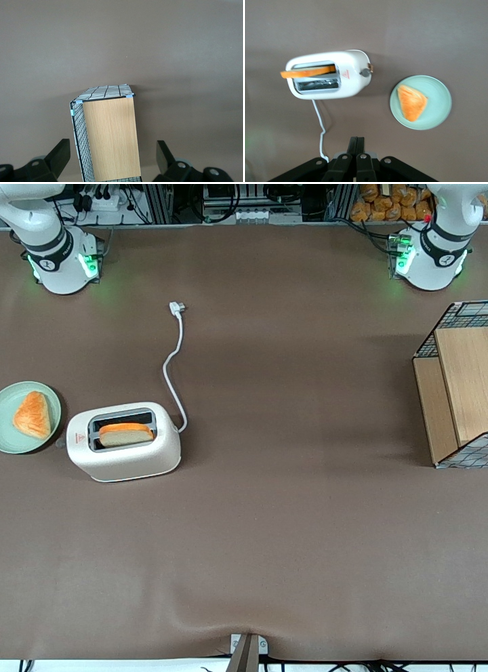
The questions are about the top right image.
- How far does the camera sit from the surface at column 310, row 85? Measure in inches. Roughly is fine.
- It's roughly 17 inches from the lens.
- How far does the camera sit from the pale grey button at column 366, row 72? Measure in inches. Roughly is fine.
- It's roughly 15 inches from the lens.
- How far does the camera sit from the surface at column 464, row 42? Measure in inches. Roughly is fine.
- It's roughly 18 inches from the lens.
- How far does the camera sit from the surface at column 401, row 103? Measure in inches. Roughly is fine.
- It's roughly 20 inches from the lens.
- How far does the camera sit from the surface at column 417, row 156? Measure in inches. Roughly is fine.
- It's roughly 23 inches from the lens.
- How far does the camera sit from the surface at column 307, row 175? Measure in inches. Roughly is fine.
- It's roughly 4 inches from the lens.
